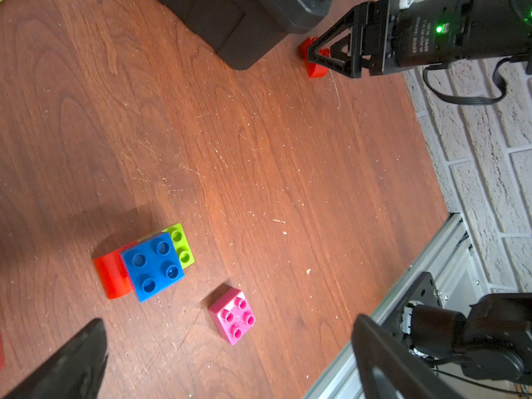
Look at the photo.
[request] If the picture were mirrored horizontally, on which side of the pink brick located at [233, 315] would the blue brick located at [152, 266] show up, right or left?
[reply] right
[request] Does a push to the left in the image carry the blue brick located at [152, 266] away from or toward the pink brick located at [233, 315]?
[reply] away from
